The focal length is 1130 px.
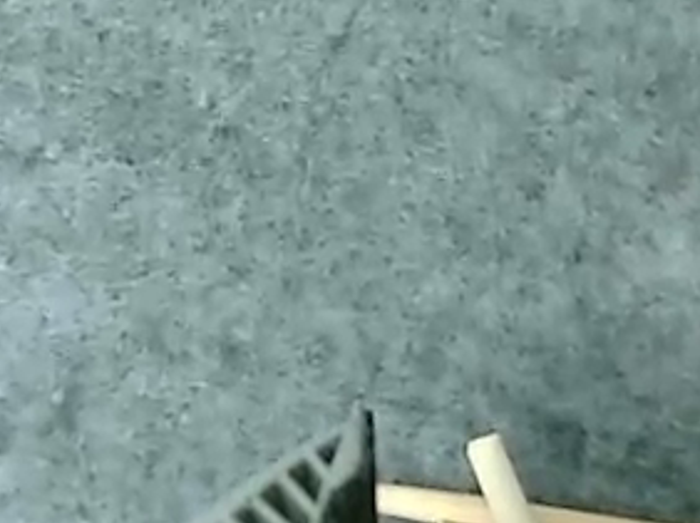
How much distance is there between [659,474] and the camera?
0.161m

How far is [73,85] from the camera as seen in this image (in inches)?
6.79

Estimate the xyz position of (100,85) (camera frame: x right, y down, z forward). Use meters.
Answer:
(-0.036, -0.026, 0.172)

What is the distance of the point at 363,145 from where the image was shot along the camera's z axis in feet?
0.553

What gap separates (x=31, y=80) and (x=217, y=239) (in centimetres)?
3.6

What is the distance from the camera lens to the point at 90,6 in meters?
0.173

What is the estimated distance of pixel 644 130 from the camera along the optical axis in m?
0.166

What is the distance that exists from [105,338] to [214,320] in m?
0.016

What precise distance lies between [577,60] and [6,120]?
0.084 metres

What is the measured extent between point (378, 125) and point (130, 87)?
0.037 m

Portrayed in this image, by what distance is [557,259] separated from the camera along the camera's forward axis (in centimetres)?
16.5

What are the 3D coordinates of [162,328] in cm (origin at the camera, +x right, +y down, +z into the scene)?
(-2.7, 1.0, 16.8)

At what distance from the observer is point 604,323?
0.163 metres

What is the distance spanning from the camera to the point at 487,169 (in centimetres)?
16.7

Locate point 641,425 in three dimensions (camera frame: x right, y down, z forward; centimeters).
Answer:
(4.3, 2.4, 16.2)

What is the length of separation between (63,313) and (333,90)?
0.167 ft

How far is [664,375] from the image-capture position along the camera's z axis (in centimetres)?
16.2
